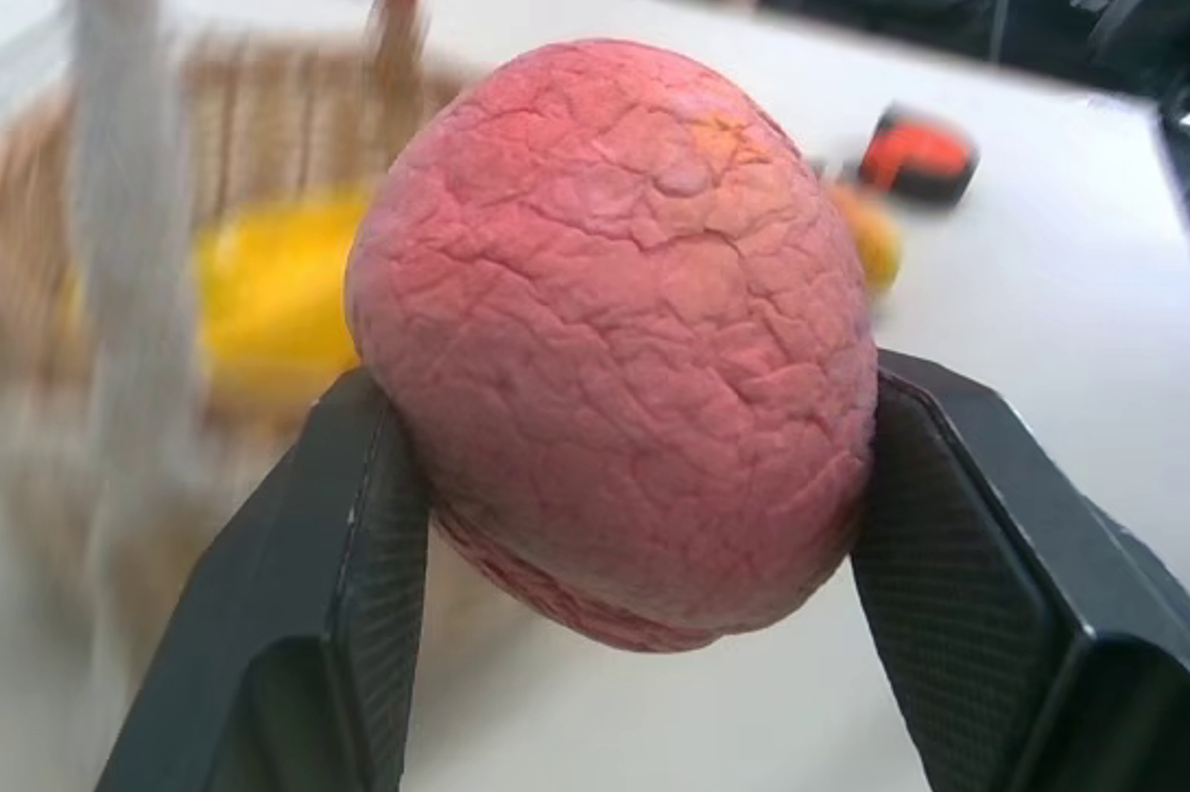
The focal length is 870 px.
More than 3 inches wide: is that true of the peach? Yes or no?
no

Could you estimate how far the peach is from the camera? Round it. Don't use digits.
three inches

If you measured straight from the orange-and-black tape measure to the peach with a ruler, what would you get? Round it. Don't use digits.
twenty inches

